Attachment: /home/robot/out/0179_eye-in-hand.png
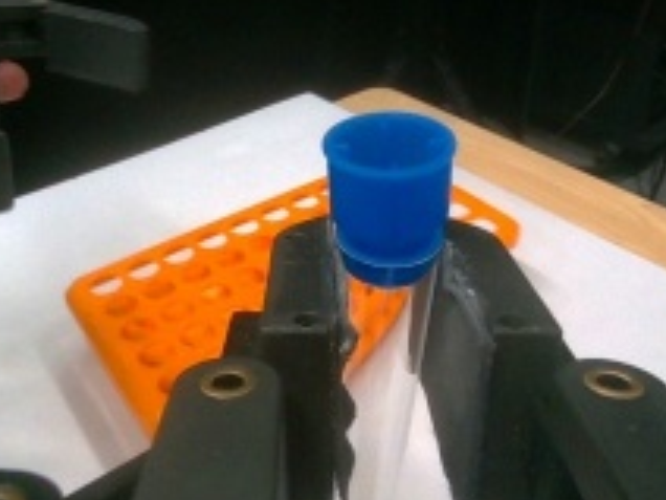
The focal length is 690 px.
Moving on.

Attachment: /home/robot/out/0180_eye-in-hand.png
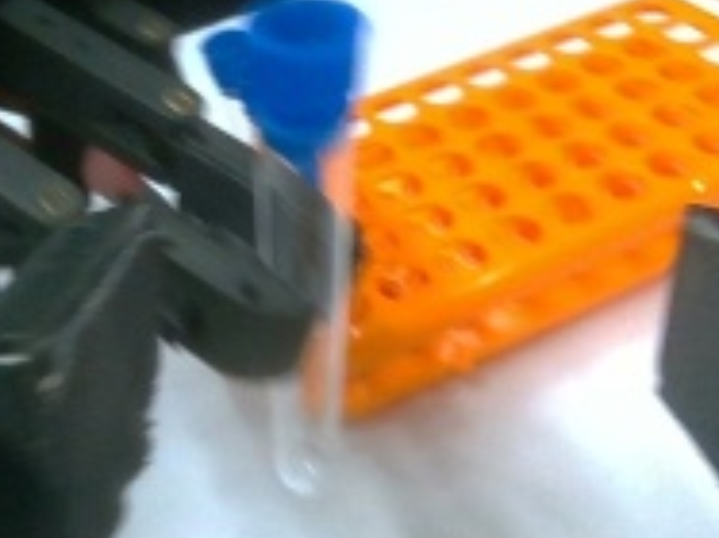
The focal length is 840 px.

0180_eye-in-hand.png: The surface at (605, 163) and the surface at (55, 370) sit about 10.8 inches from each other.
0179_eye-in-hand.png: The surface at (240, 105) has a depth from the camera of 53.6 inches.
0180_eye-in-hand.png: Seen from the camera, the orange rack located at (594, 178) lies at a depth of 12.1 inches.
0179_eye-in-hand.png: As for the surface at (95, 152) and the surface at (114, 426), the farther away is the surface at (95, 152).
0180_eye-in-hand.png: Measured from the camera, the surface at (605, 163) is 12.3 inches away.
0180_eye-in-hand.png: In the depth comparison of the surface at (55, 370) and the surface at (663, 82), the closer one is the surface at (55, 370).
